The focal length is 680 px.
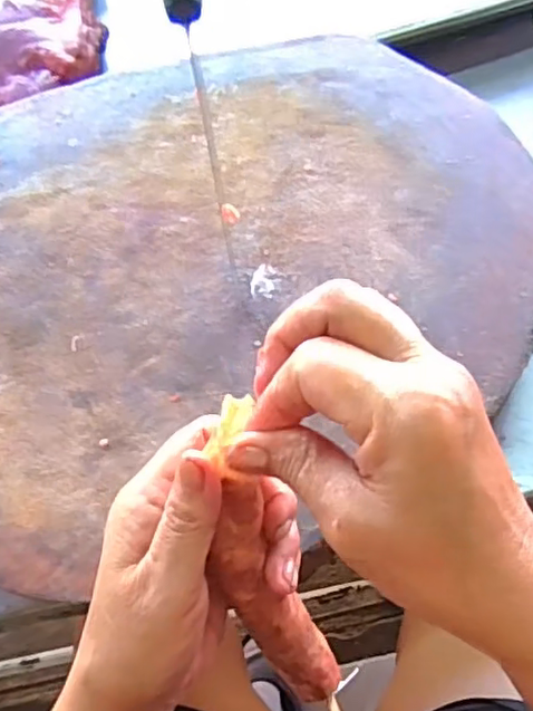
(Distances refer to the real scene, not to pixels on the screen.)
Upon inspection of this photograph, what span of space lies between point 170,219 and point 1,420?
172 millimetres

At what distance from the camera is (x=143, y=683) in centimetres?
25.1

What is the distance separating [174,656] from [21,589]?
0.168m

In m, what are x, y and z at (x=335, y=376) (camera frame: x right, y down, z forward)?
(0.022, 0.007, 0.219)

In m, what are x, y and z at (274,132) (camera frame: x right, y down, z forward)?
(0.007, -0.156, 0.509)

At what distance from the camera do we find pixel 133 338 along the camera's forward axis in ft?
1.470

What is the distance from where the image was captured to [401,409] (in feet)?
0.676

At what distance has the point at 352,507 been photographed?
21.9 cm

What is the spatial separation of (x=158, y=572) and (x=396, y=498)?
0.103m

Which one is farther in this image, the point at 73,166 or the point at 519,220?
the point at 73,166

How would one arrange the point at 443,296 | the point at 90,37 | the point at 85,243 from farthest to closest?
the point at 90,37 > the point at 85,243 > the point at 443,296

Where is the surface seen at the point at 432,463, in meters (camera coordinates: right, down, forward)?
(0.051, 0.033, 0.204)

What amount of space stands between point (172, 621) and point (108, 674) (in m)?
0.031

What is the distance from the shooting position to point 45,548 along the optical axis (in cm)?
39.3

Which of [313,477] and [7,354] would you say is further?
[7,354]

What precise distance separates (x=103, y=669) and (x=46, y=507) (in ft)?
0.564

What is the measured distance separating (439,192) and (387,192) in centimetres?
3.5

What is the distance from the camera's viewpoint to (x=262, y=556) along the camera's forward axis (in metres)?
0.289

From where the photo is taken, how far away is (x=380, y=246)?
0.460 meters

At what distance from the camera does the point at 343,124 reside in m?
0.504

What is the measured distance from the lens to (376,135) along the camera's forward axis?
495mm

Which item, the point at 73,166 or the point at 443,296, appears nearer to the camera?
the point at 443,296

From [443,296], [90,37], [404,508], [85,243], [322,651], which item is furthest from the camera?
[90,37]
